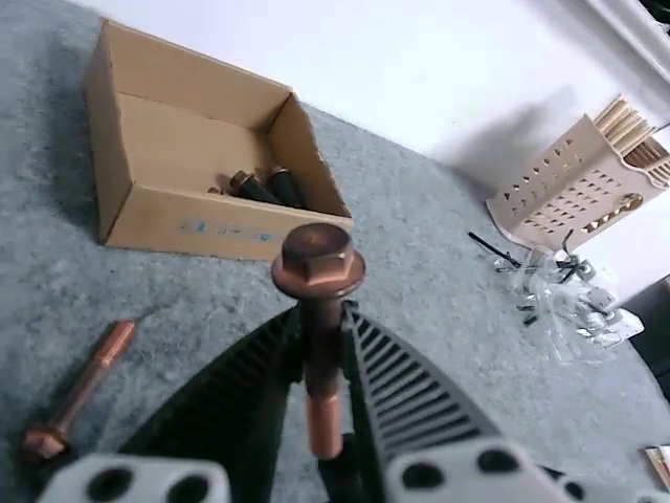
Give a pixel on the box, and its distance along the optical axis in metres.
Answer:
[200,157], 0.350 metres

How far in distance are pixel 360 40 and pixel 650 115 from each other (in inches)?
17.89

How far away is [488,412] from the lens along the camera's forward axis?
364 mm

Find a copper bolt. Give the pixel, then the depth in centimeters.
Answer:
(316, 263), 10.9 centimeters

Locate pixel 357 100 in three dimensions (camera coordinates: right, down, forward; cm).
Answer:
(2.4, -16.9, 52.3)

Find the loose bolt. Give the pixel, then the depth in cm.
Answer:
(79, 393), 19.9 cm

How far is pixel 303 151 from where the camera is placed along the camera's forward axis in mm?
378

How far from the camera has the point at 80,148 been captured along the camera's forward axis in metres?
0.292

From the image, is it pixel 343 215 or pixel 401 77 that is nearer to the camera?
pixel 343 215

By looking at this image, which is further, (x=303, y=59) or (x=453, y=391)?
(x=303, y=59)

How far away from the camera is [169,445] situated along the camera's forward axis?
83 millimetres

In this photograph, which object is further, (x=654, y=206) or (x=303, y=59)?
(x=654, y=206)

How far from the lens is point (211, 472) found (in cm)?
7.2

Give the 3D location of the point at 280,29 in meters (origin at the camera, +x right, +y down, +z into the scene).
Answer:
(-0.052, -0.207, 0.440)

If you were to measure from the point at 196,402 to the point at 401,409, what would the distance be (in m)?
0.041

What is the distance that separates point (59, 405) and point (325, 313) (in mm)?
148

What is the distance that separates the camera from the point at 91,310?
0.232 meters

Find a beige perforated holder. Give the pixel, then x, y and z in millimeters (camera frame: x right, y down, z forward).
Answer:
(586, 189), at (302, -76, 569)

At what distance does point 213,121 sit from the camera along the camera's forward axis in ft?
1.271

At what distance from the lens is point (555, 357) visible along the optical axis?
1.585 ft

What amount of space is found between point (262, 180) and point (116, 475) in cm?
31.8
